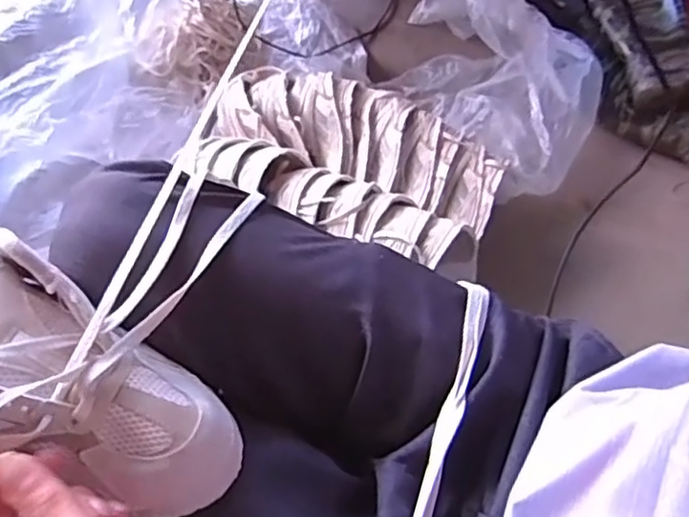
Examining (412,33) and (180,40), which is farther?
(412,33)

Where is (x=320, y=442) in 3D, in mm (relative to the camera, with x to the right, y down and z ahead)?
(-17, 122, 430)

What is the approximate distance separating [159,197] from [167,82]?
2.557ft

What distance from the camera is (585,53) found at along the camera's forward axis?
117.7 cm

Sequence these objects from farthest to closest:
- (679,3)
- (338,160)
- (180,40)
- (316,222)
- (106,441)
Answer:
(679,3) → (180,40) → (338,160) → (316,222) → (106,441)

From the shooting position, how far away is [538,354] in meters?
0.442

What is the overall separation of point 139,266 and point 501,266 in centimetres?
67.8

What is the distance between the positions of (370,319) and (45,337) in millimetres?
192

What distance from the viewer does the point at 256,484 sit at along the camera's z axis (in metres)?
0.387

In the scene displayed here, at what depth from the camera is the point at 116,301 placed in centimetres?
38.3

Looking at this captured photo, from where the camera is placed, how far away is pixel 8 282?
363 mm

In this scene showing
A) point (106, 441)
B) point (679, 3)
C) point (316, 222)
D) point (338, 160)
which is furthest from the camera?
point (679, 3)

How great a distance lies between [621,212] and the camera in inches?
42.38

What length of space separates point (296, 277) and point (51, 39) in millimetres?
783

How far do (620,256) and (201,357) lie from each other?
804mm

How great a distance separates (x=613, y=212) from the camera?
1.068 m

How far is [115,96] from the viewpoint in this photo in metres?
1.044

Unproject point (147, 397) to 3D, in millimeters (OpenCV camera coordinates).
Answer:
(-111, 78, 360)

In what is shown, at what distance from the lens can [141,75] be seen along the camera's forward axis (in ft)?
3.670

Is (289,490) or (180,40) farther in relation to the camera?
(180,40)

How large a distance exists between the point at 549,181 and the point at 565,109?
123mm

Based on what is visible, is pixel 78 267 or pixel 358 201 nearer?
pixel 78 267

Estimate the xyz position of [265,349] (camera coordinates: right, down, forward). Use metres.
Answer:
(-0.051, 0.058, 0.413)
